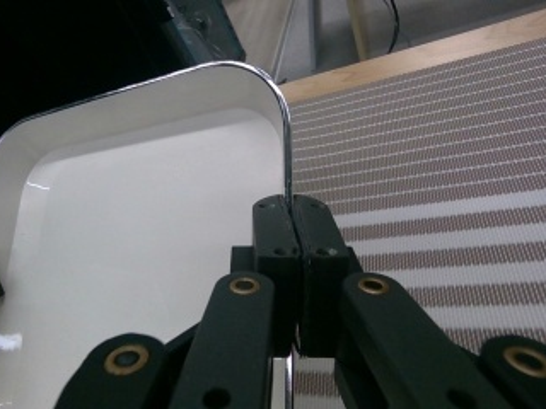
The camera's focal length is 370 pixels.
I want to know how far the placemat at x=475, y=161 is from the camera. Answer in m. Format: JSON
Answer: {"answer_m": 0.238}
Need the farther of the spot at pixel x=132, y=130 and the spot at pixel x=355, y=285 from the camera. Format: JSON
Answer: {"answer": "spot at pixel x=132, y=130"}
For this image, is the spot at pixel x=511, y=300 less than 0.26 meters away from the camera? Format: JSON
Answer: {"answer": true}
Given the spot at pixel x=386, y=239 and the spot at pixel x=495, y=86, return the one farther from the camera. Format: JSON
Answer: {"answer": "spot at pixel x=495, y=86"}
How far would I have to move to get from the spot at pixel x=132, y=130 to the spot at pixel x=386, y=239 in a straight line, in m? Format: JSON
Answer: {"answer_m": 0.156}
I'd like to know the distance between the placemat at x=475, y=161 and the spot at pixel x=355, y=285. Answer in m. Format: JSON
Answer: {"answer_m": 0.205}
